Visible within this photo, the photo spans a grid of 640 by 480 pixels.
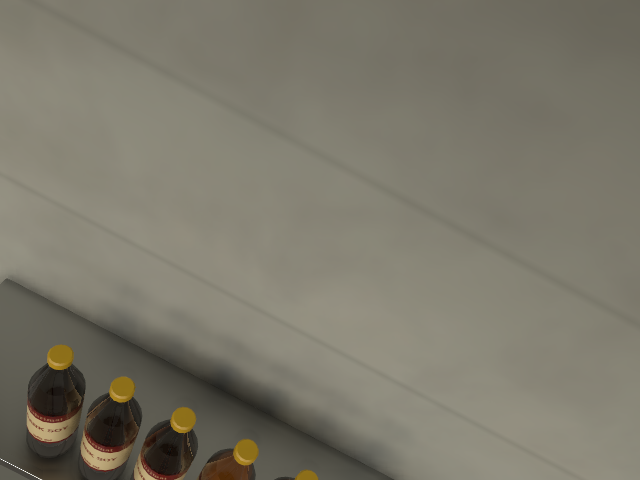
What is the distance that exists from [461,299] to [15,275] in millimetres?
753

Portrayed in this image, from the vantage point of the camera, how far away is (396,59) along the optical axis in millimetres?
571

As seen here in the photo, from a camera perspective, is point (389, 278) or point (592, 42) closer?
point (592, 42)

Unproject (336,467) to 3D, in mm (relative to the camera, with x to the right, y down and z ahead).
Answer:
(28, 392, 1031)

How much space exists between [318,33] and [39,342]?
0.715 metres

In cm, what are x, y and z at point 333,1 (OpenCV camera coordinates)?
(1.3, -22.1, 55.5)

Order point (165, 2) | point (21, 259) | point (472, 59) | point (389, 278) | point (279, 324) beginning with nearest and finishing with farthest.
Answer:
point (472, 59)
point (165, 2)
point (389, 278)
point (279, 324)
point (21, 259)

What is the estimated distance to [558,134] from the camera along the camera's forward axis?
56.7 centimetres

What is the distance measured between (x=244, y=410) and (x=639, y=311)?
0.649 meters

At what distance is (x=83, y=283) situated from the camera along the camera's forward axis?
3.201 ft

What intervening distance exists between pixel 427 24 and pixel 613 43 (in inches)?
6.18

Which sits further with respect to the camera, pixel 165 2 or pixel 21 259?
pixel 21 259

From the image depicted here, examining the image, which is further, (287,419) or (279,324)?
(287,419)

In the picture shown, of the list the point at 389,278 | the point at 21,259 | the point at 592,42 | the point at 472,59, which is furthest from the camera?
the point at 21,259

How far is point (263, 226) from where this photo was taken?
0.766 meters

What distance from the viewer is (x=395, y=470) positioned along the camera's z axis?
1.038m

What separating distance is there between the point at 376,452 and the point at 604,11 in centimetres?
77.6

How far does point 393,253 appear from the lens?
72.6 centimetres

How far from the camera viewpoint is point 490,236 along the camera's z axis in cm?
66.6

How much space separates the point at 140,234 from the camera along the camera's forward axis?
85.3cm

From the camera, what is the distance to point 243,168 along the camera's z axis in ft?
2.348

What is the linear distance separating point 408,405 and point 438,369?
0.107 m

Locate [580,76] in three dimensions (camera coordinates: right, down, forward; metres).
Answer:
(0.230, -0.144, 0.528)
